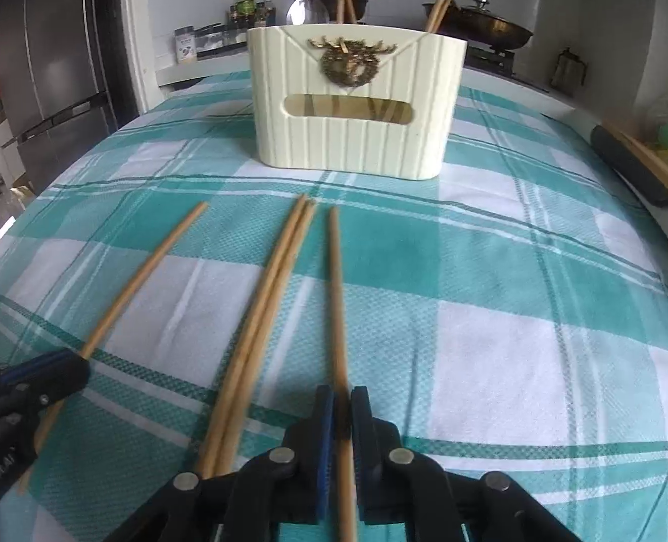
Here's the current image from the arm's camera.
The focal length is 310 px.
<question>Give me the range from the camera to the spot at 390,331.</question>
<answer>0.147 m</answer>
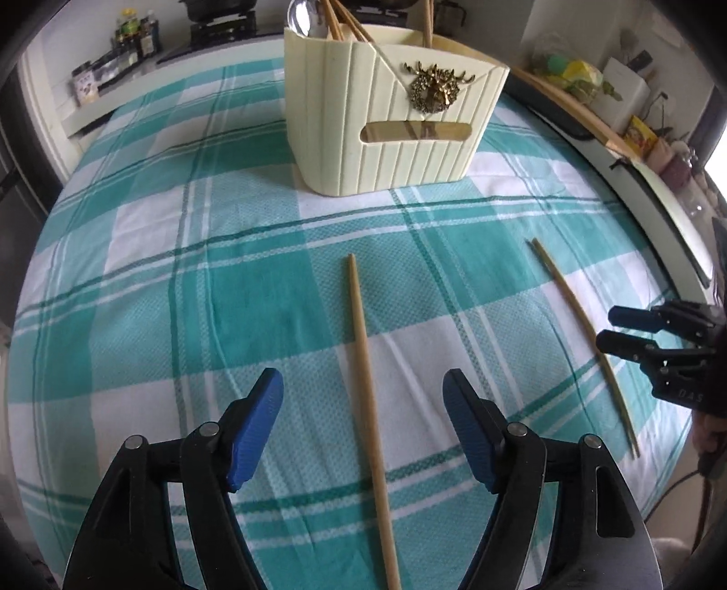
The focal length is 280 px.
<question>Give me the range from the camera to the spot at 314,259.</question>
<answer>0.184 m</answer>
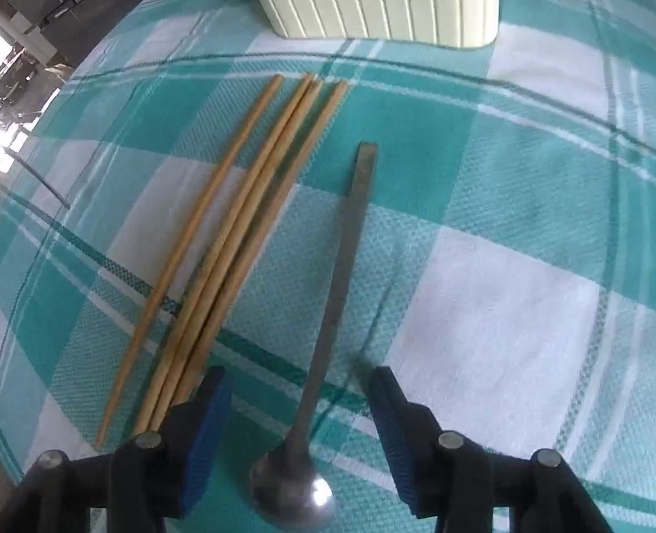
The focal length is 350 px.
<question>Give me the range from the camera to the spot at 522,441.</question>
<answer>0.101 m</answer>
